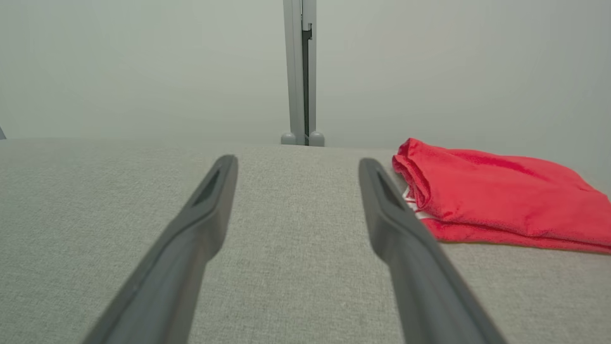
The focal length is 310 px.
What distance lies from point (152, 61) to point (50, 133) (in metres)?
0.470

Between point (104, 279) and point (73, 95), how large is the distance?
0.772 metres

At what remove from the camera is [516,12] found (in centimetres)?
55.6

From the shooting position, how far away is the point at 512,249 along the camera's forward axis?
28.3 cm

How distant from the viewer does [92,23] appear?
2.235ft

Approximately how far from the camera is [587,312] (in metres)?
0.232

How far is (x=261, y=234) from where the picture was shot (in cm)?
30.0

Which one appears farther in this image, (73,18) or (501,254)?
(73,18)

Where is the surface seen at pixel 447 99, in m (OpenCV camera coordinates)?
(0.308, -0.158, 0.663)

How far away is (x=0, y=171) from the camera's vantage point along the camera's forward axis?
1.384 ft

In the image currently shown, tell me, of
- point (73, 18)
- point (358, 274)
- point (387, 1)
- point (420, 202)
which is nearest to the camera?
point (358, 274)

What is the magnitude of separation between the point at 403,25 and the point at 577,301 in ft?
1.741

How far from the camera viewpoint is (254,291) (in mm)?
250

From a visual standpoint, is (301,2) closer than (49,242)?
No

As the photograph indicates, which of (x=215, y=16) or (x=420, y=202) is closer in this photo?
(x=420, y=202)

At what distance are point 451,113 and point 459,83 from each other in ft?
0.222

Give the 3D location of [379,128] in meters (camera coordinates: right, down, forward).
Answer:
(0.173, -0.104, 0.725)

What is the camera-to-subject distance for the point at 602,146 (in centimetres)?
65.9

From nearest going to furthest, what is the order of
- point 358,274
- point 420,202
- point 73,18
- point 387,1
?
point 358,274
point 420,202
point 387,1
point 73,18

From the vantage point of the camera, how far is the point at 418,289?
0.067 metres

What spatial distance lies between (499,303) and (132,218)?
1.126 ft

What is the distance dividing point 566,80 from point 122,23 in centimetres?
96.4

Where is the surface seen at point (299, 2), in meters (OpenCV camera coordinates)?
(-0.013, -0.342, 0.597)
